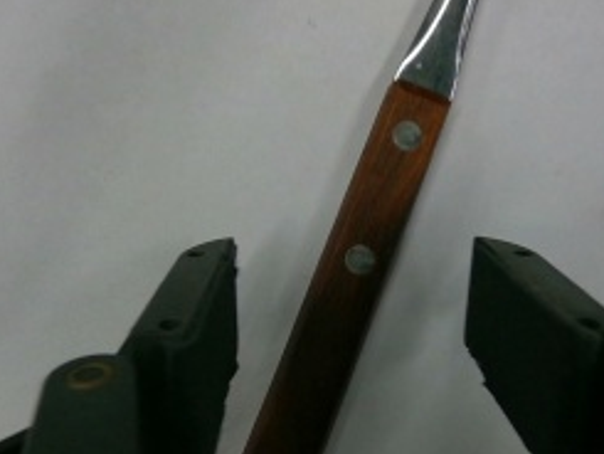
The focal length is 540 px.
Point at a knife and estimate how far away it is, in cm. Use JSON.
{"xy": [319, 359], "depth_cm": 10.1}
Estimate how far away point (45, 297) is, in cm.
12.0
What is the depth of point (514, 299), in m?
0.081
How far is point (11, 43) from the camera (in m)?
0.118
